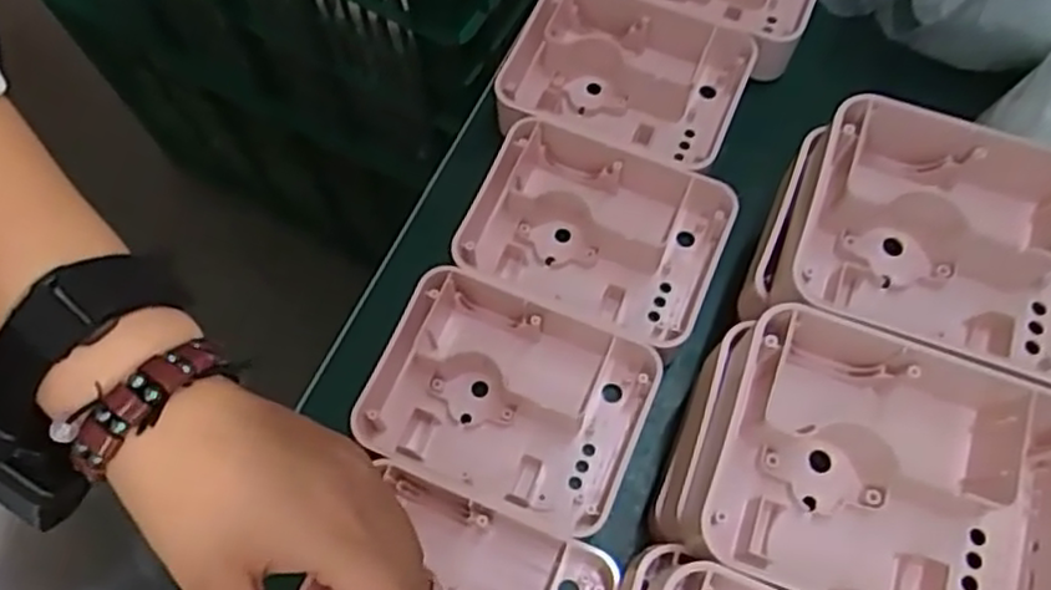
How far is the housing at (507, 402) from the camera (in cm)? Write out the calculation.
Opposite edges: (383, 352), (631, 455)
Real size ~ 13.3 cm
Apparent size = sqrt((631 - 383)**2 + (455 - 352)**2) = 269 px
Focal length ~ 820 px
Depth = focal length * real size / apparent size = 820 * 13.3 / 269 = 40.5 cm
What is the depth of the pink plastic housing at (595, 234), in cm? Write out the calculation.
Opposite edges: (484, 180), (712, 276)
Real size ~ 13.3 cm
Apparent size = sqrt((712 - 484)**2 + (276 - 180)**2) = 247 px
Depth = focal length * real size / apparent size = 820 * 13.3 / 247 = 44.2 cm
